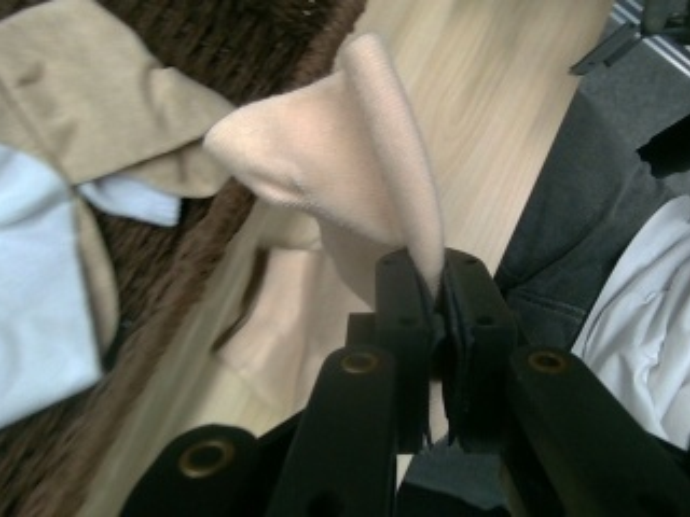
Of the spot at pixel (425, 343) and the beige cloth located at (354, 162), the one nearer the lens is the spot at pixel (425, 343).
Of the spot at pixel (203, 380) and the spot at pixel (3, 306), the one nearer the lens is the spot at pixel (3, 306).
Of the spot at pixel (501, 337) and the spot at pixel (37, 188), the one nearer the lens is the spot at pixel (501, 337).
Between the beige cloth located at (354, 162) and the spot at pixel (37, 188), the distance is 18.5 cm.
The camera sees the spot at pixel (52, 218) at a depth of 23.3 cm.
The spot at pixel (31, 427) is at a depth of 23.6 cm.
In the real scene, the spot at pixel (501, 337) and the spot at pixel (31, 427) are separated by 24.9 cm, point to point.
